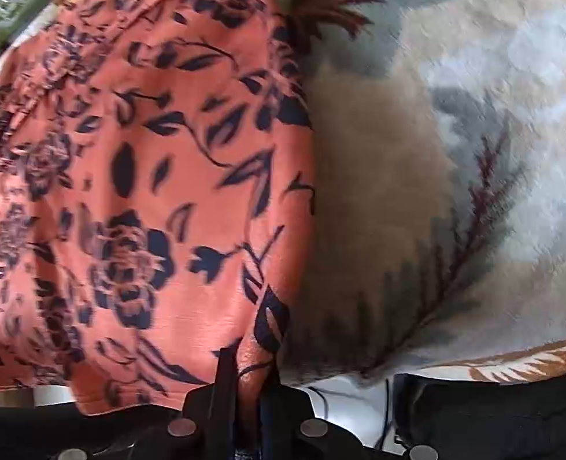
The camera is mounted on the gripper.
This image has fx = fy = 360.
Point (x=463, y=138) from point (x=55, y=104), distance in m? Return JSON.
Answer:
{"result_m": 0.349}
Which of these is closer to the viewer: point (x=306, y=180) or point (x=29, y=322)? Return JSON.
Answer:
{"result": "point (x=306, y=180)"}
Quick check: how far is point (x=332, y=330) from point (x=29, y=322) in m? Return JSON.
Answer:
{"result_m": 0.272}
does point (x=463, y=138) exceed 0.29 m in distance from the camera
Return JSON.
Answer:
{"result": false}
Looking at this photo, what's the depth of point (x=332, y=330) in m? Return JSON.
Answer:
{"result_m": 0.143}
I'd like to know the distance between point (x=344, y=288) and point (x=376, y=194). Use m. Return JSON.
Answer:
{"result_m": 0.041}
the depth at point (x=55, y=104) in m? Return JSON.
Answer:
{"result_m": 0.288}
